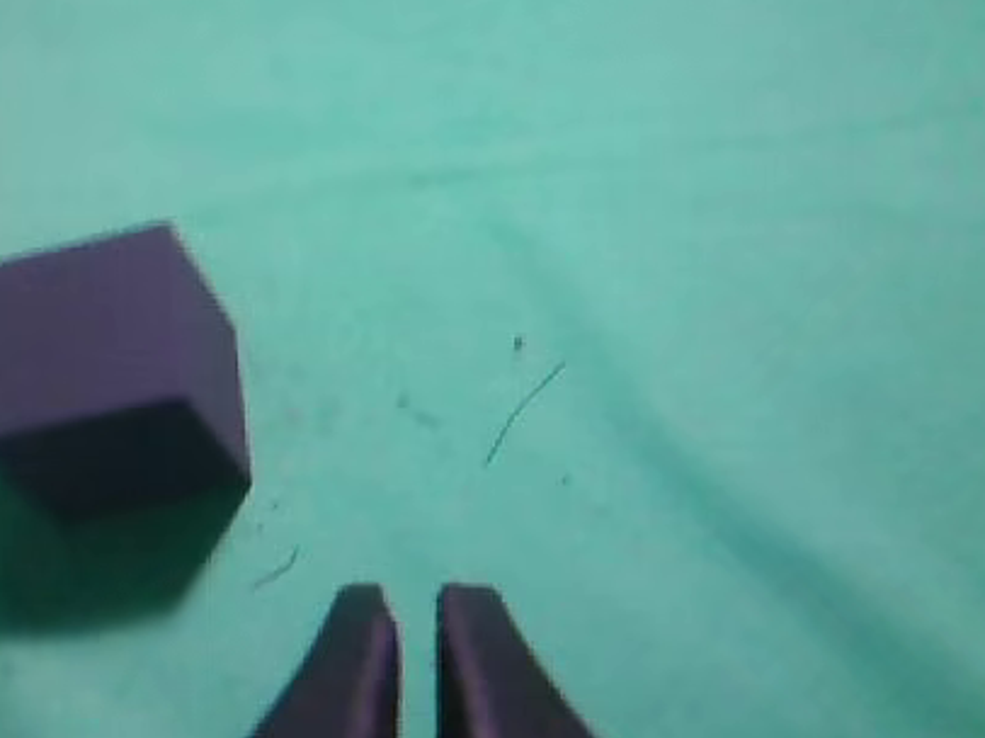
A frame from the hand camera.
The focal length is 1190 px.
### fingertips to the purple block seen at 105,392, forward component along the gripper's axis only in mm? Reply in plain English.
The purple block seen at 105,392 lies ahead of the gripper tips, along the gripper axis, by 147 millimeters.

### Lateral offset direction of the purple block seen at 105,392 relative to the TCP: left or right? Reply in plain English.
Compared with the jaws, the purple block seen at 105,392 is off to the left.

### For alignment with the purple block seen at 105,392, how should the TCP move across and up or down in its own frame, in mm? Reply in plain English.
The in-plane displacement from the gripper axis to the purple block seen at 105,392 amounts to 66 millimeters left and 55 millimeters down.

